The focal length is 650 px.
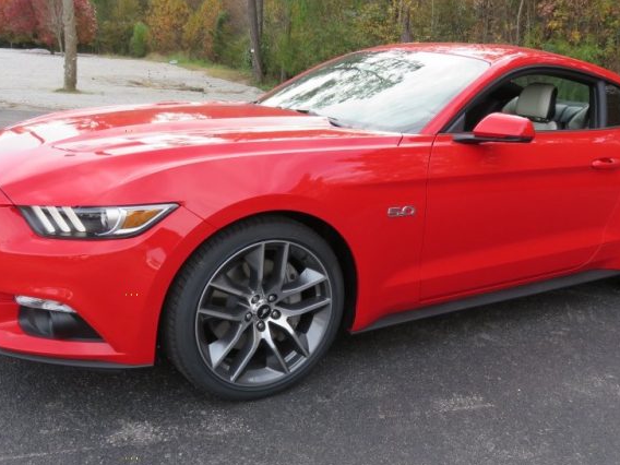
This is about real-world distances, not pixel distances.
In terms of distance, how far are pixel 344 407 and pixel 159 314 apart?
0.87 meters

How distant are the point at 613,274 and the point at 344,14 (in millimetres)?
19705

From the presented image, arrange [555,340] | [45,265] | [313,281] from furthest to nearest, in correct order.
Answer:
[555,340] > [313,281] > [45,265]

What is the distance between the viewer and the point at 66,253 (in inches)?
90.2

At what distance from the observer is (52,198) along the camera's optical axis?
7.67 feet

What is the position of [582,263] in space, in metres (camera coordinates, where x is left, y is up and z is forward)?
(-1.56, -0.18, 3.64)

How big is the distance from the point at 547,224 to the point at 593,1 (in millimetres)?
15088

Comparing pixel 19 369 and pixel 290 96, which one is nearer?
pixel 19 369

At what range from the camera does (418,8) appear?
20997mm

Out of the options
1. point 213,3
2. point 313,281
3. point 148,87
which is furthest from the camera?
point 213,3

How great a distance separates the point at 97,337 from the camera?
2403 mm

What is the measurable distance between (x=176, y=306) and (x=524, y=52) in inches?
92.1

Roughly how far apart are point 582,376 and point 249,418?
1624mm

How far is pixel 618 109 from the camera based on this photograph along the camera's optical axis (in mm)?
3757

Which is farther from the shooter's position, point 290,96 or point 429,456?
point 290,96

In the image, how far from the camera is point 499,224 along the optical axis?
3.18 metres

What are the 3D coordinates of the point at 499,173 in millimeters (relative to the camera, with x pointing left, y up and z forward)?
(-911, 286, 3090)

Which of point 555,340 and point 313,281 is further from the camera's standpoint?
point 555,340

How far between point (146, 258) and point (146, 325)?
0.86 feet

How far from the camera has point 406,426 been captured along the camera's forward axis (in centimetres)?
260

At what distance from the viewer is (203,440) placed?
246 centimetres

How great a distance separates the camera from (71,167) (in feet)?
7.94

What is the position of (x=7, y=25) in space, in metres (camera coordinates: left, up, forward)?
(27.04, 18.50, 59.94)
